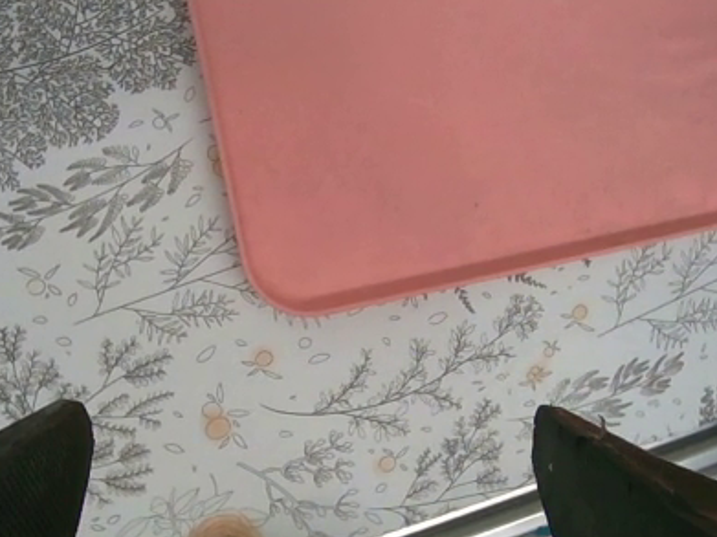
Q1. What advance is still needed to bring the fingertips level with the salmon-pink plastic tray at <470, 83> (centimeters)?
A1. 25.1 cm

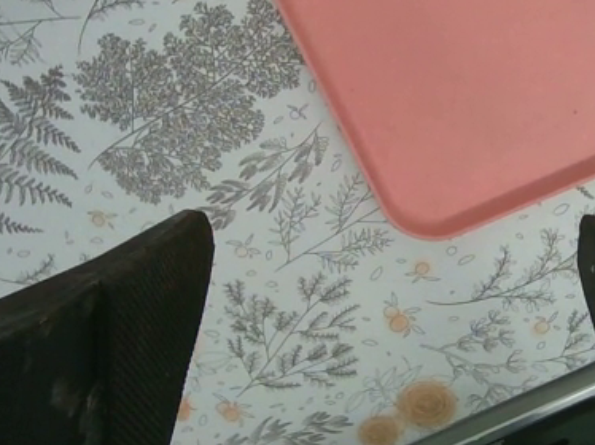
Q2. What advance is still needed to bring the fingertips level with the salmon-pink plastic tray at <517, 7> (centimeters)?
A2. 20.6 cm

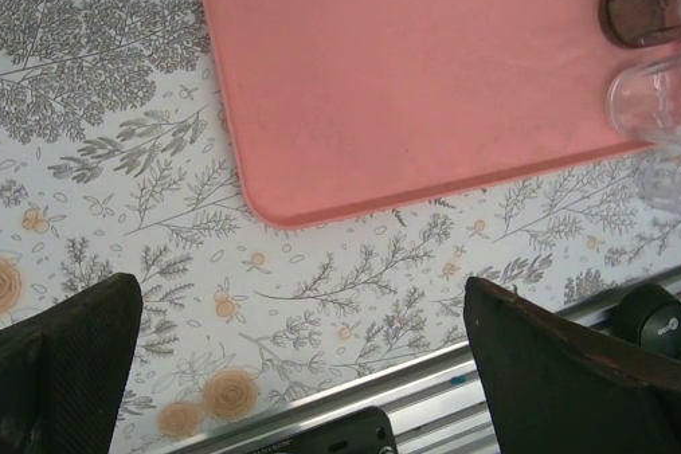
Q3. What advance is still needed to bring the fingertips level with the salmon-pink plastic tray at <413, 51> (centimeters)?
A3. 26.3 cm

